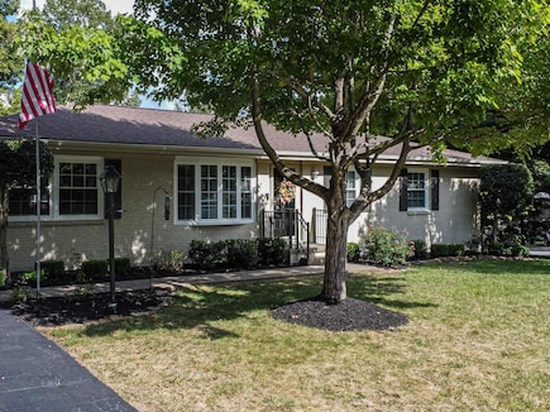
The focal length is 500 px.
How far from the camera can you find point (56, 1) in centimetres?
3660

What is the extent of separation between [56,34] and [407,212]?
1229 cm

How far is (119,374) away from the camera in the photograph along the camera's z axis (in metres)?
4.82

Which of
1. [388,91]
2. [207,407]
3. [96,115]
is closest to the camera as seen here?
[207,407]

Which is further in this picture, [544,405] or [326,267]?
[326,267]

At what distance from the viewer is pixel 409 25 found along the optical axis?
232 inches

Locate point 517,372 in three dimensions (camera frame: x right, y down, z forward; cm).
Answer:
(244, 168, 521)

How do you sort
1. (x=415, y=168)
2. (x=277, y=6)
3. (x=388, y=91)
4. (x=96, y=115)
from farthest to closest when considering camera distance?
1. (x=415, y=168)
2. (x=96, y=115)
3. (x=388, y=91)
4. (x=277, y=6)

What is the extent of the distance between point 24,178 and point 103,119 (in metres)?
3.70

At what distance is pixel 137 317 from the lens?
23.3 ft

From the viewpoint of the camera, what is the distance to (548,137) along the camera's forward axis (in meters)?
7.59

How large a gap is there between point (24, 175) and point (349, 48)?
6.06 meters

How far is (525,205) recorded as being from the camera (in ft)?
53.2

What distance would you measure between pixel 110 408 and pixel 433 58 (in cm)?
493

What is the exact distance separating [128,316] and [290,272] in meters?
4.95

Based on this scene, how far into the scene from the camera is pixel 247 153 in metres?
12.2

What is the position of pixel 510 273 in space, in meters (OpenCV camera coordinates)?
(5.53, 1.60, 12.18)

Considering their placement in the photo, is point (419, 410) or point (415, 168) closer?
point (419, 410)

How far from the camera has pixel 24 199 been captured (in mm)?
9920

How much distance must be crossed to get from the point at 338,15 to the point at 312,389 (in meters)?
4.41

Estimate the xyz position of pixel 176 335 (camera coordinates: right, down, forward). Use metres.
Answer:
(-1.24, 1.62, 6.22)

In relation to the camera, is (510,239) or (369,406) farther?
(510,239)

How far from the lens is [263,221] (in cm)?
1302
